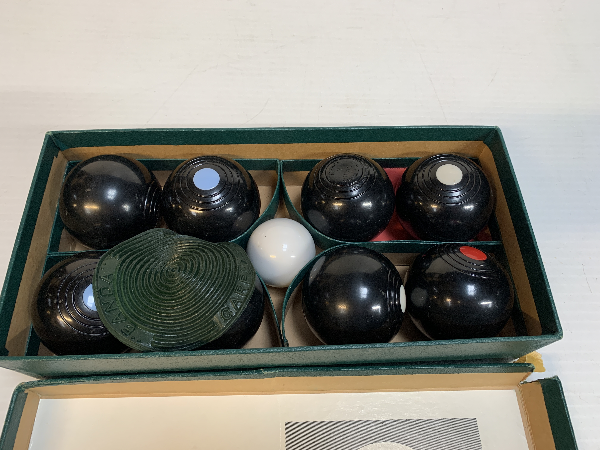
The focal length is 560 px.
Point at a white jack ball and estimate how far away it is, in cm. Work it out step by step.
Location: (280, 250)
Edges: (264, 282), (296, 221)
Span in pixels = √((296 - 264)² + (282 - 221)²) = 69 px
Physical span ≈ 5.0 cm
Depth = focal length · physical span / span in pixels = 560 · 5.0 / 69 = 40.6 cm
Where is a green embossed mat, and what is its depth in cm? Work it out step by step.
Location: (171, 290)
Edges: (94, 296), (254, 283)
Span in pixels = √((254 - 94)² + (296 - 283)²) = 161 px
Physical span ≈ 10.1 cm
Depth = focal length · physical span / span in pixels = 560 · 10.1 / 161 = 35.1 cm
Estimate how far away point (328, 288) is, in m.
0.375
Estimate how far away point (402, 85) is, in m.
0.541
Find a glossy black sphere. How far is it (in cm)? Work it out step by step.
Location: (458, 293)
Edges: (407, 281), (511, 306)
Span in pixels = √((511 - 407)² + (306 - 281)²) = 107 px
Physical span ≈ 7.2 cm
Depth = focal length · physical span / span in pixels = 560 · 7.2 / 107 = 37.7 cm
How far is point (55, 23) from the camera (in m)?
0.559
